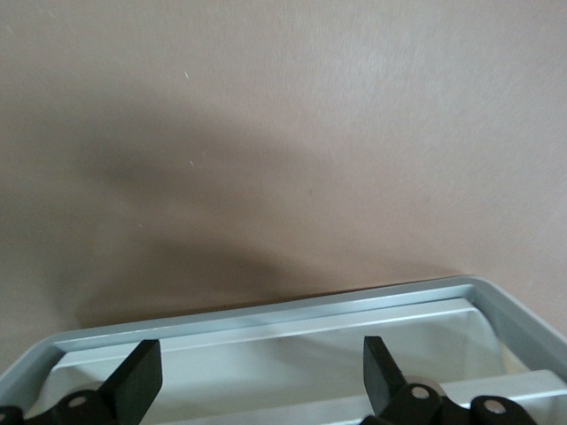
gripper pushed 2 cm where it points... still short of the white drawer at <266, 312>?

Yep.

